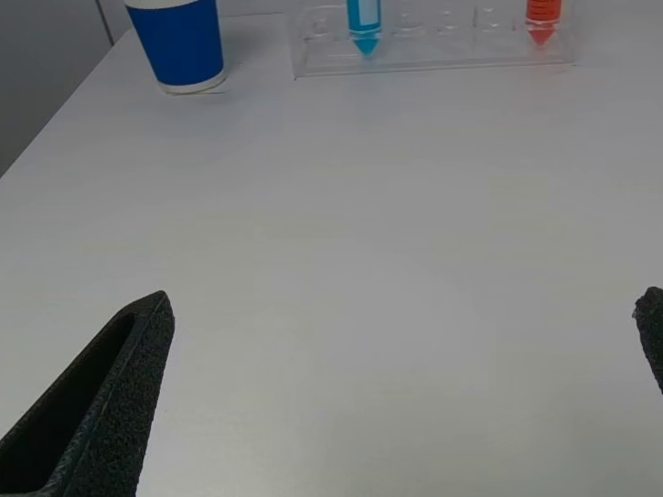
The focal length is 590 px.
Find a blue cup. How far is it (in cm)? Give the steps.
Location: (190, 58)
Opposite edges: (144, 48), (220, 39)
Size in pixels = sqrt((220 - 144)^2 + (48 - 39)^2) = 77 px
Real size ≈ 6.2 cm
Distance = focal length * real size / size in pixels = 590 * 6.2 / 77 = 47.5 cm
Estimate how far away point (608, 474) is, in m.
0.24
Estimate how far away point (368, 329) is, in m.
0.30
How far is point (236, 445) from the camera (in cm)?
25.8
